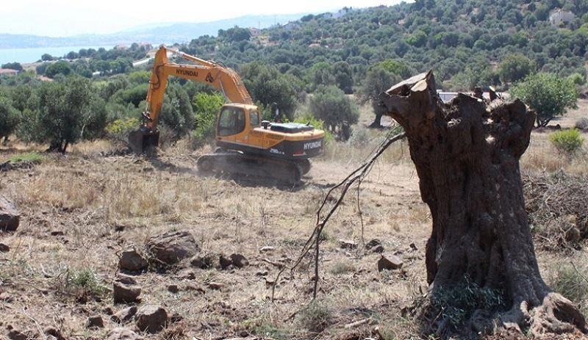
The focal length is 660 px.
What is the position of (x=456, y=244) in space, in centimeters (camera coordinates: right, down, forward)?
(143, 66, 584)

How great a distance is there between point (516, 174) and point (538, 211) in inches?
166

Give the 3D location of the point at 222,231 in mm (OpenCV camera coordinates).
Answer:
(-1116, 961, 10297)

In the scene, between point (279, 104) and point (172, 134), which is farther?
point (279, 104)

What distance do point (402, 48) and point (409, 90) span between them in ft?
238

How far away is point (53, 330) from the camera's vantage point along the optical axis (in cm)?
592

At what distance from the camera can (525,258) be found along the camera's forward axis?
5598 millimetres

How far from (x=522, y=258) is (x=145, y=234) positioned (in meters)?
5.71

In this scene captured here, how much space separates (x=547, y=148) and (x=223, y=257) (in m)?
13.6

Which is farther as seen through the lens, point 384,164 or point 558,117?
point 558,117

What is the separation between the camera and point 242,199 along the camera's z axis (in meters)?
13.3

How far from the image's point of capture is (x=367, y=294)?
727cm

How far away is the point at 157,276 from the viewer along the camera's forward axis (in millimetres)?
8203

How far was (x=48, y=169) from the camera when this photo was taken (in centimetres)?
1502

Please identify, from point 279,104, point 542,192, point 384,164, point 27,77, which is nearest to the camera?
point 542,192

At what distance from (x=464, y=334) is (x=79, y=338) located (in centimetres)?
340

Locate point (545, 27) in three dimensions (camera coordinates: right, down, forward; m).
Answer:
(29.29, -16.59, 76.94)

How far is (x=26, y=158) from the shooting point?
15914mm

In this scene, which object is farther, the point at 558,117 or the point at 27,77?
the point at 27,77

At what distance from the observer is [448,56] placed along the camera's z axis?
6800 centimetres

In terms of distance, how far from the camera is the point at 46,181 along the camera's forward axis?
12.8 metres

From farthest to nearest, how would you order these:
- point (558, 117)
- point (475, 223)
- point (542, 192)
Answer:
point (558, 117) → point (542, 192) → point (475, 223)

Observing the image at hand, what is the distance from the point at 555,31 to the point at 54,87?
212 ft
